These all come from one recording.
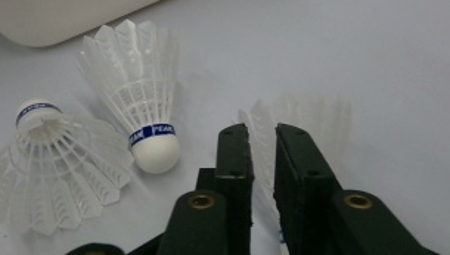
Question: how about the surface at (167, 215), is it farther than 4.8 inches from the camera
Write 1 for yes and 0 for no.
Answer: 1

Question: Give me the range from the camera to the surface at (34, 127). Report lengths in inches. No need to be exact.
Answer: 7

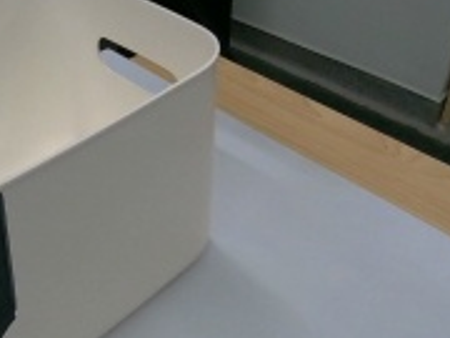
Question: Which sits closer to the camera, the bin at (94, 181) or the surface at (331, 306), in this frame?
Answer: bin at (94, 181)

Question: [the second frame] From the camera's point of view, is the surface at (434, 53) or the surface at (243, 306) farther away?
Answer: surface at (434, 53)

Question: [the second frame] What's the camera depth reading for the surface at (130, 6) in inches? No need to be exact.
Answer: 13

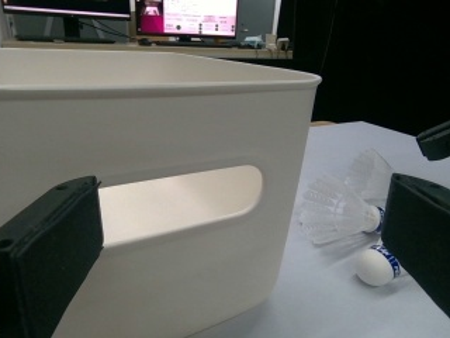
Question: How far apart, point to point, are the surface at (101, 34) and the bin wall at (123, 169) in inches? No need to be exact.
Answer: 83

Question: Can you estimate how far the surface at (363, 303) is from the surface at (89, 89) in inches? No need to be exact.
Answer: 9

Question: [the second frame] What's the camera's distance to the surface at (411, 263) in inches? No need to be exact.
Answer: 14

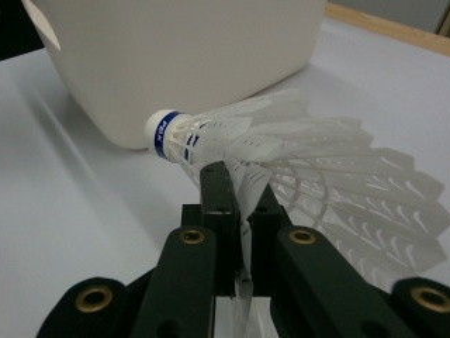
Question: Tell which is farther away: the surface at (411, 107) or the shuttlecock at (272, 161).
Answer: surface at (411, 107)

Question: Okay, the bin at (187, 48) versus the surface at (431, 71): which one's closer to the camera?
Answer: bin at (187, 48)

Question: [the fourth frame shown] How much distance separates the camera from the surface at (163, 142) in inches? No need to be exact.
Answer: 6

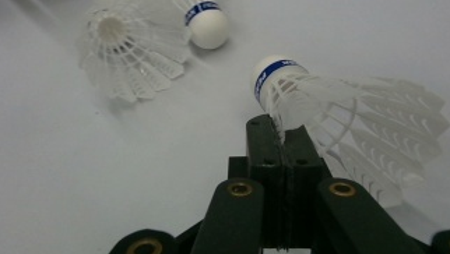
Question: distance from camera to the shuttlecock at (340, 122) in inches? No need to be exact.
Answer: 4

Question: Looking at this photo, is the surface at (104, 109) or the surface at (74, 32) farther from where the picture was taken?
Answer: surface at (74, 32)

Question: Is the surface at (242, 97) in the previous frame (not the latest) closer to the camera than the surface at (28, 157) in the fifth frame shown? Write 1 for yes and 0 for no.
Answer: 0

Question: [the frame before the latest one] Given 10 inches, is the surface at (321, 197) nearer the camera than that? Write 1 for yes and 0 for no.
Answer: 1

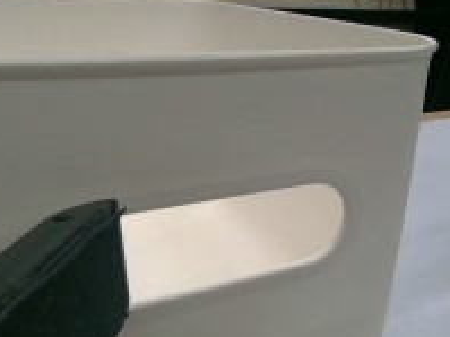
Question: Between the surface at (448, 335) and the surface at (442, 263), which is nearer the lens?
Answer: surface at (448, 335)

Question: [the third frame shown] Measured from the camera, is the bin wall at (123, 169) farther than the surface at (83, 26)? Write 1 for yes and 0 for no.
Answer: 0

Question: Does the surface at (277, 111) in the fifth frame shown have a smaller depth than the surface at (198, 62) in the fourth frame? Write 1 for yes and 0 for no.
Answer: 1

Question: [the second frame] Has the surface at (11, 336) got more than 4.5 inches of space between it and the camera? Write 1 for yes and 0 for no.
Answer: 1

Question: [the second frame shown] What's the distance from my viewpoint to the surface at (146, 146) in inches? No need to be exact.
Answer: 10

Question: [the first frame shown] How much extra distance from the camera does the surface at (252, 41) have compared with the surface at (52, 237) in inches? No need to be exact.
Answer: 4

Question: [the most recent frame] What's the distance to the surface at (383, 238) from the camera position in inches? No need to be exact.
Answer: 6

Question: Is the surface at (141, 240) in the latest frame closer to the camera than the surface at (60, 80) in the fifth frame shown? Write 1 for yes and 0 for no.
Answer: 0

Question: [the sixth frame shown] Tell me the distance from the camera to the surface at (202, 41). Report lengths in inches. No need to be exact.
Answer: 14

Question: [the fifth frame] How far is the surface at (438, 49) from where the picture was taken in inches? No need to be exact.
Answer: 6

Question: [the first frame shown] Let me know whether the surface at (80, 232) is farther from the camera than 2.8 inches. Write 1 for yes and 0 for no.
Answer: 1

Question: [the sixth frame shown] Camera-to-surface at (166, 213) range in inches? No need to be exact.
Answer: 14

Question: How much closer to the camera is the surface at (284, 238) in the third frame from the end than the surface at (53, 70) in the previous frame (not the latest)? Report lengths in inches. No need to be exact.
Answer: 6

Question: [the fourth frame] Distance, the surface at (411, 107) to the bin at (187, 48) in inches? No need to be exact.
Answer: 9

